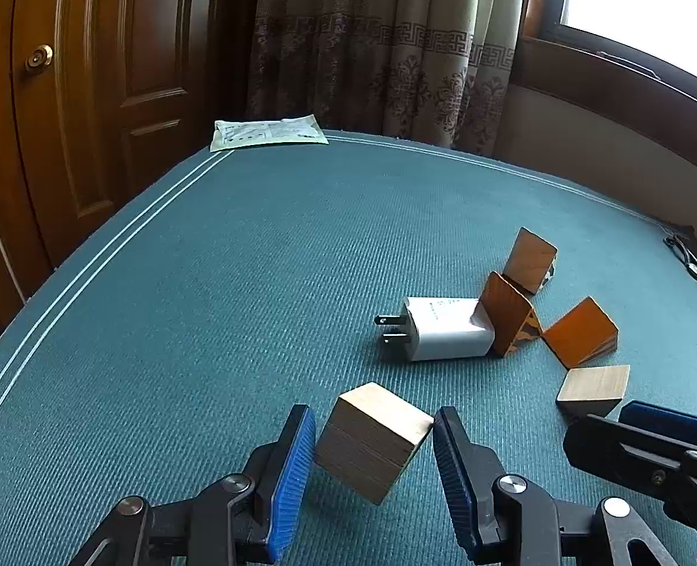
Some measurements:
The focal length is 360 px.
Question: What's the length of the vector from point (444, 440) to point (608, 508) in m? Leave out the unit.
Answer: 0.053

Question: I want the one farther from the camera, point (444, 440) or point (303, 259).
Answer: point (303, 259)

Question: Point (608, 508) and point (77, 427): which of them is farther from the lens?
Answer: point (77, 427)

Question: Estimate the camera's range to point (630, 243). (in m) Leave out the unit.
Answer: 0.330

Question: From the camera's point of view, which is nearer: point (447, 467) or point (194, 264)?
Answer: point (447, 467)

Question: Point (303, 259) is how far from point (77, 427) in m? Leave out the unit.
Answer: 0.170

